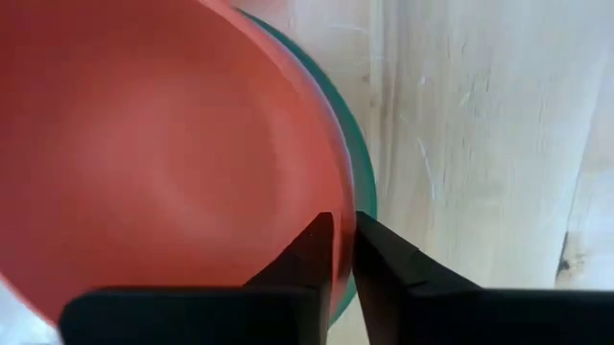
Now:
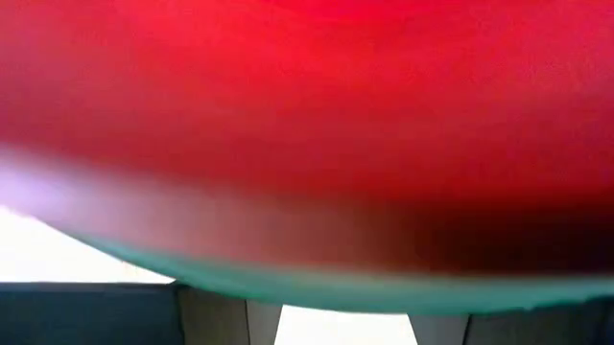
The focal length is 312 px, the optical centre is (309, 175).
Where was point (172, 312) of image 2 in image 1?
on the gripper
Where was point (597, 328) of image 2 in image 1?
on the gripper
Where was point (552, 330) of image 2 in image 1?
on the gripper
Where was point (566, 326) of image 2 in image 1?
on the gripper
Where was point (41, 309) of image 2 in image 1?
on the gripper
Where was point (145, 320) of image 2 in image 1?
on the gripper
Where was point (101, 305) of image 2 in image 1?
on the gripper
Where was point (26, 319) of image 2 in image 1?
on the gripper
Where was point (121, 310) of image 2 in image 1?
on the gripper
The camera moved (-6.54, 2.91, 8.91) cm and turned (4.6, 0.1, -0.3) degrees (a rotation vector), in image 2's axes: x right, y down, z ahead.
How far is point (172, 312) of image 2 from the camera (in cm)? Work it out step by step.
Match in image 1: it moves with the camera, so can't triangulate
Depth by eye ≈ 3.5 cm
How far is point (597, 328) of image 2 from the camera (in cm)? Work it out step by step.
Match in image 1: it moves with the camera, so can't triangulate
Depth by eye ≈ 3.6 cm
